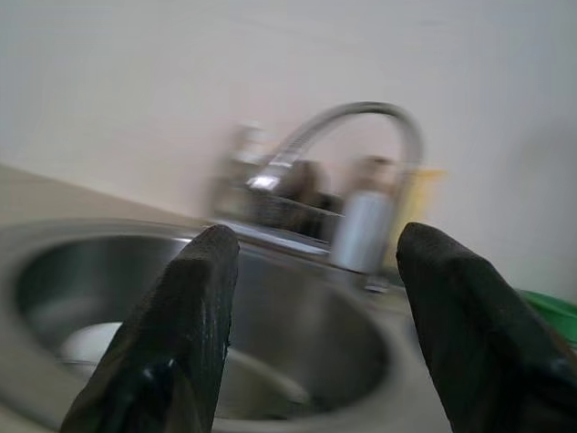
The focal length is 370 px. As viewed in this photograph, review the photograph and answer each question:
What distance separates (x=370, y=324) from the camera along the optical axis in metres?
0.42

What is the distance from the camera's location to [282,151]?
1.351 feet

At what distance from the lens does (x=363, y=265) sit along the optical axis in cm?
57.3

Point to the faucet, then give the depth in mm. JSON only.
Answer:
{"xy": [362, 108], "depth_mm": 455}

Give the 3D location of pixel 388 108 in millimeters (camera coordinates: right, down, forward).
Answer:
(128, -138, 472)

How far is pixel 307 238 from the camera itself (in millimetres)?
575

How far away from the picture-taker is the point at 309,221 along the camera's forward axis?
0.57 m

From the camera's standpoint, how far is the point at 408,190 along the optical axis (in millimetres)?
560

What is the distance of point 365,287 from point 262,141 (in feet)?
0.95

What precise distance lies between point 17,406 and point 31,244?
0.24m

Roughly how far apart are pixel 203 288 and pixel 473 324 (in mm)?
47

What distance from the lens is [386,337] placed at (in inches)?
15.15

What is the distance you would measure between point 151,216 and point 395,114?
0.40 m

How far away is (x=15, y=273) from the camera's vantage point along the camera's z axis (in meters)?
0.32

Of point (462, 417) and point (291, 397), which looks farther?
point (291, 397)

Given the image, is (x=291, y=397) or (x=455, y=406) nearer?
(x=455, y=406)

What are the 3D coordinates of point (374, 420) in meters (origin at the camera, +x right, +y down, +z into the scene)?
(0.054, 0.129, 0.234)

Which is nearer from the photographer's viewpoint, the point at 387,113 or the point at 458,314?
the point at 458,314
